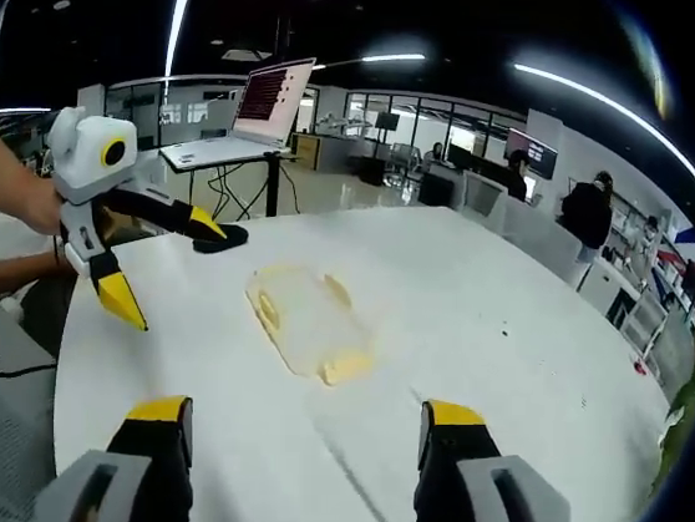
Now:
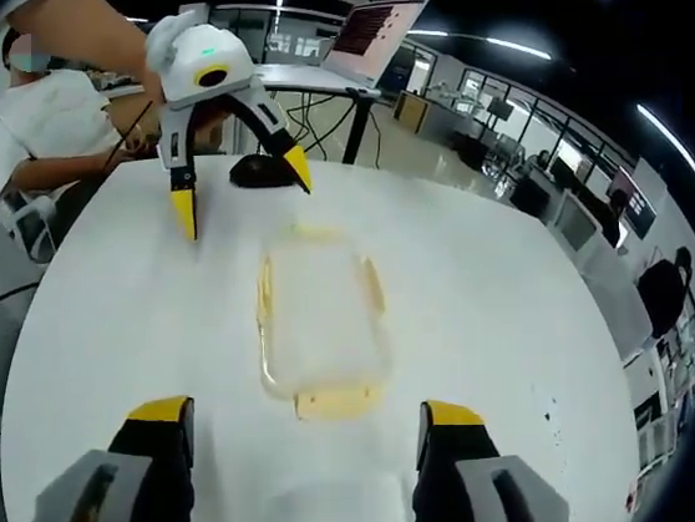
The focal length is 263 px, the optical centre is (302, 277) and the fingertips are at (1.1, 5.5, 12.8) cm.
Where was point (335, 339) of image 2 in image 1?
[327, 331]
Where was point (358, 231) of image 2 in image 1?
[309, 261]
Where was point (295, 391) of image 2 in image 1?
[318, 369]
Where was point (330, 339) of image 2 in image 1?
[323, 332]
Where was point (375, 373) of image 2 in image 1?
[363, 343]
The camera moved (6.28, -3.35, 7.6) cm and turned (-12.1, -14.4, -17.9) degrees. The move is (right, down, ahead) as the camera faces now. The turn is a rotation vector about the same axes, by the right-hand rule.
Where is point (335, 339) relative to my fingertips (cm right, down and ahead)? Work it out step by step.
Same point in image 1: (327, 331)
Lens distortion: small
Without the rotation = (327, 331) rotated by (12.1, 14.4, 17.9) degrees = (384, 292)
Shift in x = 384 − 335 = 49 px
Pixels from centre = 384 − 302 = 82 px
Depth = (focal length × move right − pixels from centre × move ahead) / shift = (263 × 6.28 − 82 × 7.6) / 49 = (1651.64 − 623.2) / 49 = 1028.44 / 49 = 21.0 cm
Right of the camera ≈ 2.7 cm
Down from the camera ≈ 5.1 cm
Offset = (right, down, depth) − fingertips = (2.7, 5.1, 21.0) − (1.1, 5.5, 12.8) = (1.6, -0.4, 8.2) cm
Would the fingertips close on that exact spot? no
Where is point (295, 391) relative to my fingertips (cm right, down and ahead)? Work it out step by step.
Same point in image 1: (318, 369)
Lens distortion: small
Without the rotation = (318, 369) rotated by (12.1, 14.4, 17.9) degrees = (363, 323)
Shift in x = 363 − 295 = 68 px
Pixels from centre = 363 − 302 = 61 px
Depth = (focal length × move right − pixels from centre × move ahead) / shift = (263 × 6.28 − 61 × 7.6) / 68 = (1651.64 − 463.6) / 68 = 1188.04 / 68 = 17.5 cm
Right of the camera ≈ -0.5 cm
Down from the camera ≈ 8.2 cm
Offset = (right, down, depth) − fingertips = (-0.5, 8.2, 17.5) − (1.1, 5.5, 12.8) = (-1.6, 2.7, 4.7) cm
Would the fingertips close on that exact spot? no
